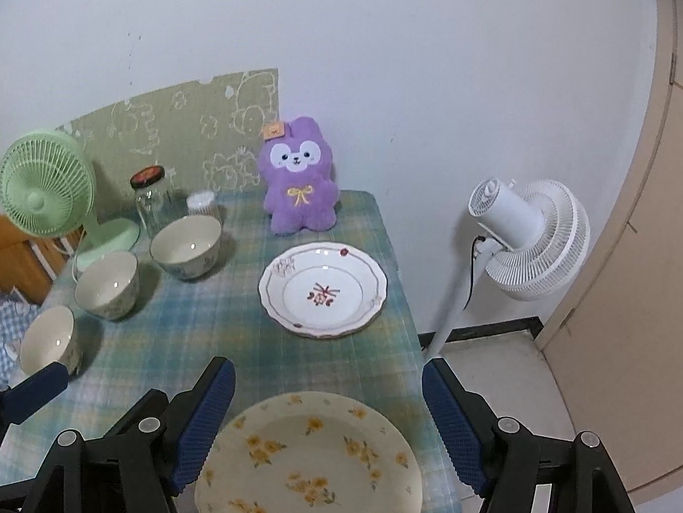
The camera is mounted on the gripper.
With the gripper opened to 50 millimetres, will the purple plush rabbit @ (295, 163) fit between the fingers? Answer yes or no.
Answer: No
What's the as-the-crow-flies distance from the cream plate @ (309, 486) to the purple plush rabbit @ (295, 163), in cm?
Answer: Close to 48.0 centimetres.
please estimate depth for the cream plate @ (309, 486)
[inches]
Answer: Roughly 9.9 inches.
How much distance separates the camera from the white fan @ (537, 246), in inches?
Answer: Depth: 20.7 inches.
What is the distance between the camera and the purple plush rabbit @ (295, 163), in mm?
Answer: Roughly 508 millimetres.
